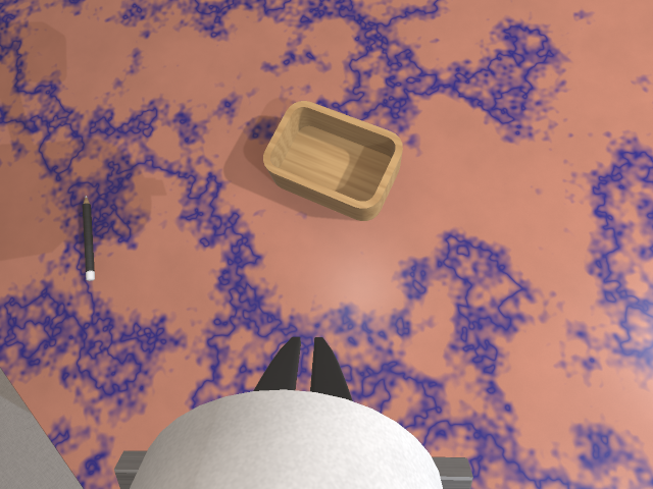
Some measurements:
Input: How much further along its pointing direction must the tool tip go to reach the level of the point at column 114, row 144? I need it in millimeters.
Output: Something like 305 millimeters.
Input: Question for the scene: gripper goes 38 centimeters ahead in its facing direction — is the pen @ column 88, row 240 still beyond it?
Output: no
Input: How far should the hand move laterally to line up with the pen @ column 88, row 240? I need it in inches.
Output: From here, 8.9 inches to the left.
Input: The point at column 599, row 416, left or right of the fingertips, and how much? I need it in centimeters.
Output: Probably 21.6 centimeters to the right.
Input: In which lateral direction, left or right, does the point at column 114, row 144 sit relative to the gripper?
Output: Going by the photo, left.
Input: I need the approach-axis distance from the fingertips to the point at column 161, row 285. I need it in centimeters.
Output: Something like 20.7 centimeters.
